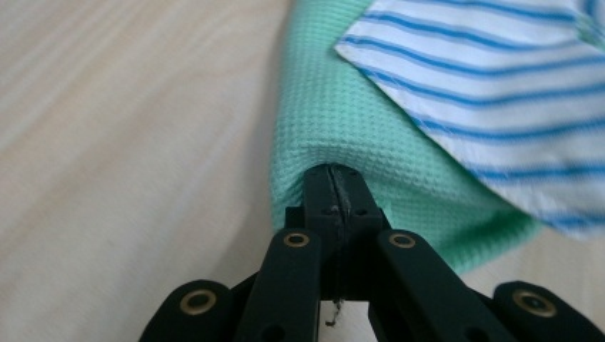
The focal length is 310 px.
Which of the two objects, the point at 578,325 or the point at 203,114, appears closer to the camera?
the point at 578,325

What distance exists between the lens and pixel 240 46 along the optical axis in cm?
13.3

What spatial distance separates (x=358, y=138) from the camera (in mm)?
93

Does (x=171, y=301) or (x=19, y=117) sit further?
(x=19, y=117)

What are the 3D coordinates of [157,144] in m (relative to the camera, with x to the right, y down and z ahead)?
(-0.054, -0.010, 0.115)

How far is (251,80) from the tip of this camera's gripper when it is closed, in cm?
5.7

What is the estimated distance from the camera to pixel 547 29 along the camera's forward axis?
155mm

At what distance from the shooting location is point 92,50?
124 mm

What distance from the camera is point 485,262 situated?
0.320 feet

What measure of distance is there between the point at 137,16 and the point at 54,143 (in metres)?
0.06

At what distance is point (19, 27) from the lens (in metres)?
0.12

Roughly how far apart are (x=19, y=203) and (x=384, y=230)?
4.62 inches

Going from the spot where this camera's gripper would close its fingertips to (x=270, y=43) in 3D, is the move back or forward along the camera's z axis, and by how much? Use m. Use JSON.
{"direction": "forward", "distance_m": 0.023}

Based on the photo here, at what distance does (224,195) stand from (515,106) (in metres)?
0.12

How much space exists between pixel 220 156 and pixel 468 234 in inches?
3.60

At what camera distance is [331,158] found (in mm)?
95

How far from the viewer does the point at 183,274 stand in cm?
10.2

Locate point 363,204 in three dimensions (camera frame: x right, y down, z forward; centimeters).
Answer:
(1.6, 0.9, 8.3)

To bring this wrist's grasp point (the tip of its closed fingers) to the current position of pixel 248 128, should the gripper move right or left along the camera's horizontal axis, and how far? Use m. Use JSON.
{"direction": "left", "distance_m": 0.031}

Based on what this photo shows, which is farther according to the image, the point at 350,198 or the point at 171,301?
the point at 350,198

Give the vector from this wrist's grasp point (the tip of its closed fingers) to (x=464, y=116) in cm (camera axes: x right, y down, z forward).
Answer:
(5.2, -2.8, 0.3)

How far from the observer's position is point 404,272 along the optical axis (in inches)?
2.43

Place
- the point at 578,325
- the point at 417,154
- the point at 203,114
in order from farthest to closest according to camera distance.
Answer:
1. the point at 203,114
2. the point at 417,154
3. the point at 578,325

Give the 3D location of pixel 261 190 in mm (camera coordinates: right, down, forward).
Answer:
(-14, 7, 107)

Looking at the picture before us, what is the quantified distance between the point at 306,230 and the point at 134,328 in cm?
6.6

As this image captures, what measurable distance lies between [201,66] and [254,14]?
0.04 meters

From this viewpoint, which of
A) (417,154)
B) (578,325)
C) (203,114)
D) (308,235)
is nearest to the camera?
(578,325)
